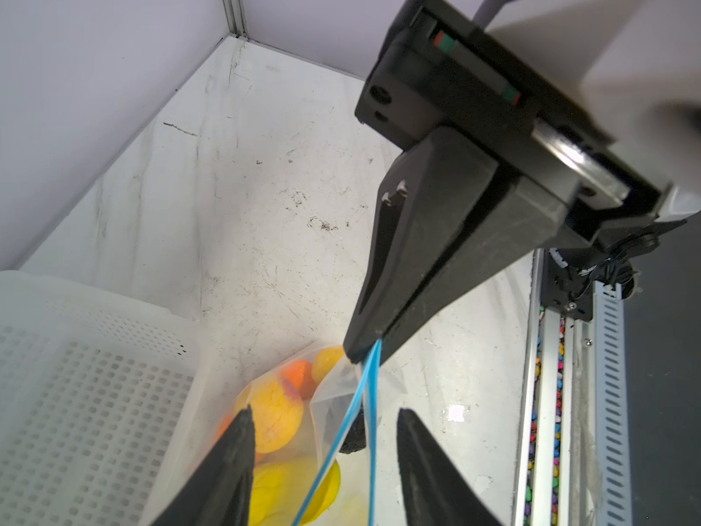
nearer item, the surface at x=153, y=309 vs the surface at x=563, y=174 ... surface at x=563, y=174
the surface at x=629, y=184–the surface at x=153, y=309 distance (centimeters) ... 36
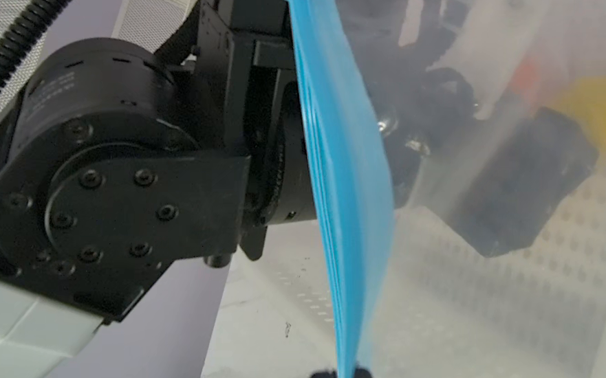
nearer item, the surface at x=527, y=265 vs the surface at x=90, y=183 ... surface at x=90, y=183
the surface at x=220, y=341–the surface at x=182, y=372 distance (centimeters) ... 12
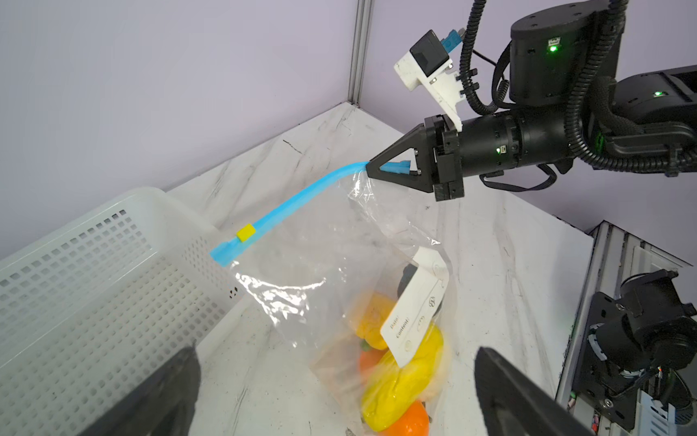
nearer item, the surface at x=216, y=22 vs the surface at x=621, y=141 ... surface at x=621, y=141
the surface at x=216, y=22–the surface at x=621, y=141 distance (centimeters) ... 59
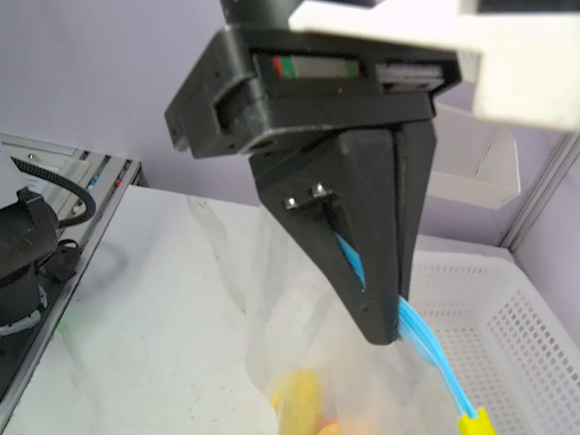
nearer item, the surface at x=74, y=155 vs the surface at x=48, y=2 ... surface at x=48, y=2
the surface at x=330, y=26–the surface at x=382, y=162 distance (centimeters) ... 4
